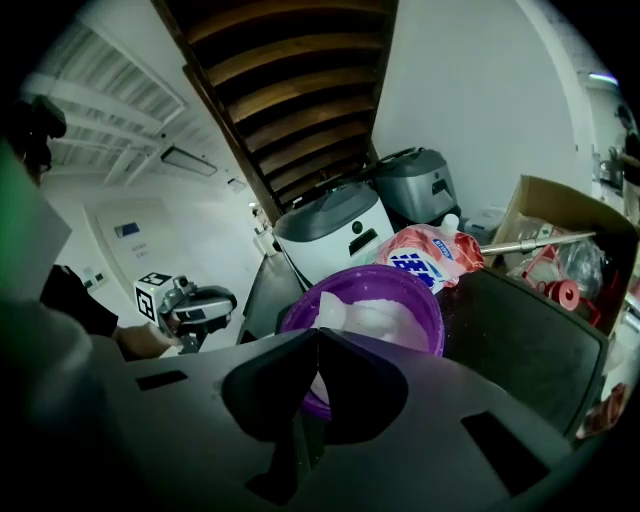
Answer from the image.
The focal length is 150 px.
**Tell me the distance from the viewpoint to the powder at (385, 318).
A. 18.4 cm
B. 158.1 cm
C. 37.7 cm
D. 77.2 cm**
A

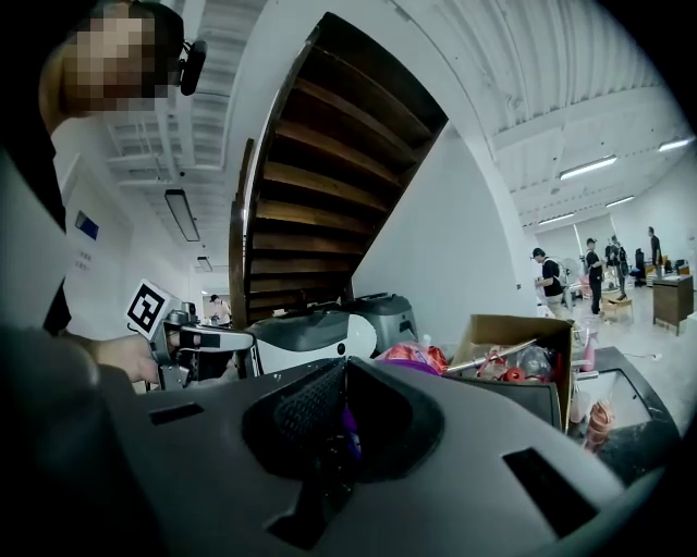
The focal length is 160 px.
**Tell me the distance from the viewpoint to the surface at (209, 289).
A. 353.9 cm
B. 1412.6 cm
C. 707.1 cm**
A

